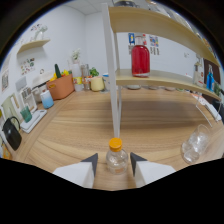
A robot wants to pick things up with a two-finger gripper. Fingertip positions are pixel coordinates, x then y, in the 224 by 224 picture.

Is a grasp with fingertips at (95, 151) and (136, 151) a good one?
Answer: Yes

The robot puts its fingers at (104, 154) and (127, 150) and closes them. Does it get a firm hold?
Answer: Yes

